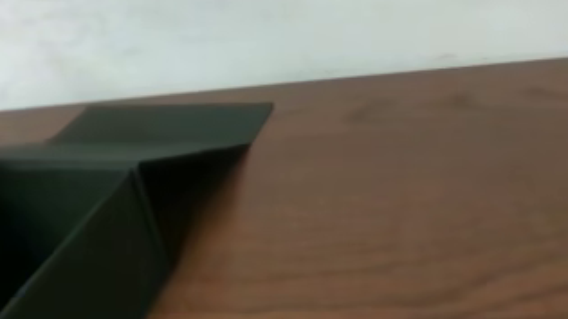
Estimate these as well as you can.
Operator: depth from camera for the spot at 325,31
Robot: Depth: 59.8 cm.
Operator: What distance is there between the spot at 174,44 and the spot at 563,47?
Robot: About 40.4 cm apart.
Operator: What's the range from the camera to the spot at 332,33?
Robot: About 59.9 cm.
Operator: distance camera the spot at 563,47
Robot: About 58.2 cm.
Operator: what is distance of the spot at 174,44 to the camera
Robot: The depth is 62.1 cm.
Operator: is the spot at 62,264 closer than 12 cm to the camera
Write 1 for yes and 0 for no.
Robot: 0
